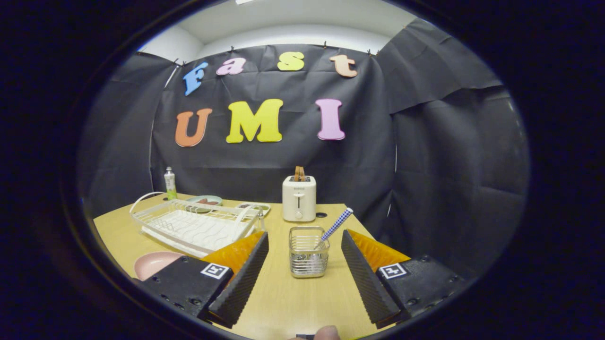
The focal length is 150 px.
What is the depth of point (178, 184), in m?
0.81
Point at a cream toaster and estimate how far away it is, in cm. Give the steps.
Position in the image: (299, 191)
Edge pixels: (282, 198), (315, 198)
Size in the image = 315 - 282 = 33 px
True size ≈ 12.3 cm
Depth = focal length × true size / size in the image = 150 × 12.3 / 33 = 55.9 cm
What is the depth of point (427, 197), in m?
0.57
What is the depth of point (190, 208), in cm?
47.5
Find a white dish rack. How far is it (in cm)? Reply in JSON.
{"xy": [198, 233], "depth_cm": 34.6}
